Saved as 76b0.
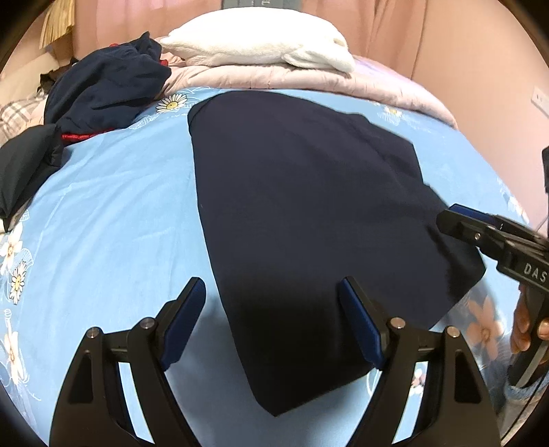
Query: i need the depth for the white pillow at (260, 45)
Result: In this image, the depth of the white pillow at (260, 45) is roughly 495 millimetres.
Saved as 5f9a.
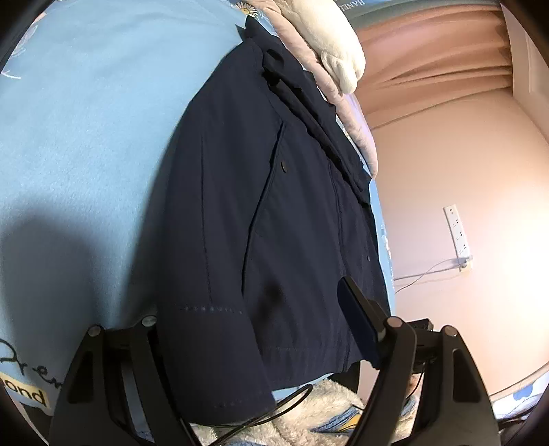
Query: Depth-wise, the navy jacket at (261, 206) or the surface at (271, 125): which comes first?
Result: Checking the navy jacket at (261, 206) against the surface at (271, 125), the one with less depth is the navy jacket at (261, 206).
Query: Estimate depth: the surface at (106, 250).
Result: Along the camera's viewing axis, the surface at (106, 250) is 77 millimetres out.
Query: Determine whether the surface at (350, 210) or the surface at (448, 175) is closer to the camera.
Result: Comparing how far the surface at (350, 210) and the surface at (448, 175) are from the camera, the nearer is the surface at (350, 210).
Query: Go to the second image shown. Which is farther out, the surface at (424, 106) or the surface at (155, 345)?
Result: Between the surface at (424, 106) and the surface at (155, 345), the more distant from the lens is the surface at (424, 106).
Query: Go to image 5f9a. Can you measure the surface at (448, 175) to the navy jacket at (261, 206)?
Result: The straight-line distance between the surface at (448, 175) and the navy jacket at (261, 206) is 1486 millimetres.
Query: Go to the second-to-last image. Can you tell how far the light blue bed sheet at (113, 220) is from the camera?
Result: The depth of the light blue bed sheet at (113, 220) is 214 millimetres.
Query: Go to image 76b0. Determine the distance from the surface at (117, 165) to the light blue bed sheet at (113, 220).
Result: A straight line from the surface at (117, 165) to the light blue bed sheet at (113, 220) would be 140 millimetres long.
